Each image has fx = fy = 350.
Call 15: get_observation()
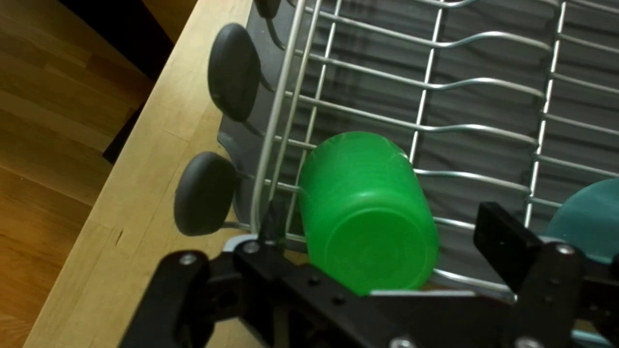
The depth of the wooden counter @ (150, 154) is 0.28 meters.
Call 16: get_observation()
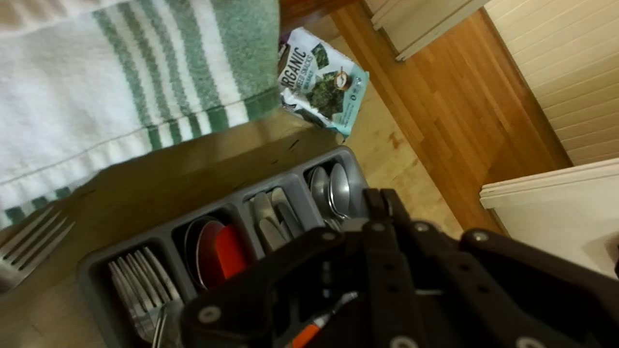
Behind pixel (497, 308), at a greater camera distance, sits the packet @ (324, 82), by 0.30 meters.
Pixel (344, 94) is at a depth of 0.38 meters.
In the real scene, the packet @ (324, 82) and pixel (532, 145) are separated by 2.22 meters, point to point.
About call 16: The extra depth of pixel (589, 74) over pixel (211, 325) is 1.95 meters.
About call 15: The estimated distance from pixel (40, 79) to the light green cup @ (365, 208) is 1.48 meters.
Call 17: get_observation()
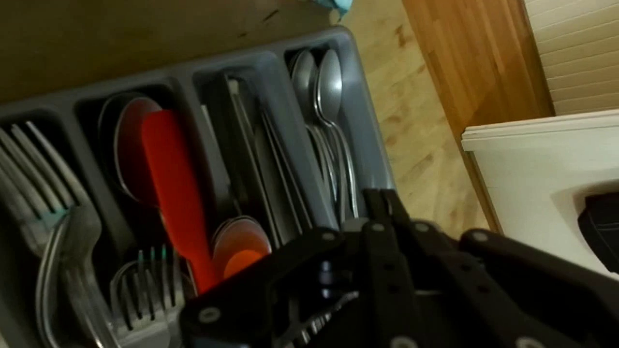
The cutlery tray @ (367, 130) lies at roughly 0.28 meters from the camera.
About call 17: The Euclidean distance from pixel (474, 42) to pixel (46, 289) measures 2.05 meters.
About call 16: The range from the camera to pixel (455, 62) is 1.95 meters.
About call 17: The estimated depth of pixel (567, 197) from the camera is 1.59 meters.
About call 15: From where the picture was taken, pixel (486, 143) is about 0.25 meters away.
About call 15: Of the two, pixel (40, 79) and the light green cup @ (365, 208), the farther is pixel (40, 79).
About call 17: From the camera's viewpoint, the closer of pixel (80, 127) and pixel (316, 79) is pixel (80, 127).
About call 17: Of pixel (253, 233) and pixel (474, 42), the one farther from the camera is pixel (474, 42).
